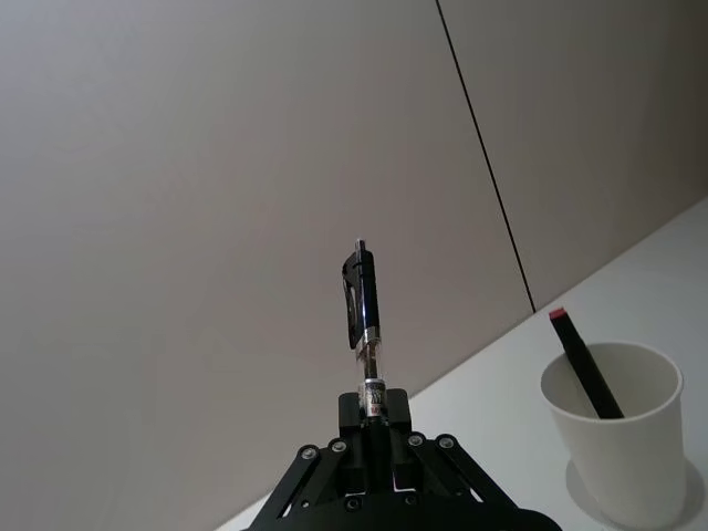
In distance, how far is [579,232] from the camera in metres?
0.63

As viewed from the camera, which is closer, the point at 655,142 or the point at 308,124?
the point at 308,124

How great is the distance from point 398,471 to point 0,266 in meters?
0.40

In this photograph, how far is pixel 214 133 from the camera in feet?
1.41

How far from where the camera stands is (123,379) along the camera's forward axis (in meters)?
0.42

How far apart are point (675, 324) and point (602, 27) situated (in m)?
0.41

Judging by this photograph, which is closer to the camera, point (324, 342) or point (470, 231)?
point (324, 342)

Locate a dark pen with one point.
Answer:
[364,304]

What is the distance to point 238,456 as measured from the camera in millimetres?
474

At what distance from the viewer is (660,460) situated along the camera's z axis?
271 millimetres

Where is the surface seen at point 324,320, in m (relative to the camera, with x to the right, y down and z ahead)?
(-0.035, 0.069, 0.494)

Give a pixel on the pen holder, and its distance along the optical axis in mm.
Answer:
(614, 425), 259 mm

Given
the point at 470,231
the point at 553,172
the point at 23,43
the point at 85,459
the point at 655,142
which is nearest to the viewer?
the point at 23,43

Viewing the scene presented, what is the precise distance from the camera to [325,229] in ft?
1.59

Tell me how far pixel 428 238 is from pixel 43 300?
15.86 inches

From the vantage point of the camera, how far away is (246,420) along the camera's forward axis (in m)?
0.47

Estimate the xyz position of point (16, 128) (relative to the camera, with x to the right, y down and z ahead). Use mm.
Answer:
(-291, -112, 370)

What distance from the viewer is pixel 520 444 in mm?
417

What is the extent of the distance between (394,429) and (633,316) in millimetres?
488
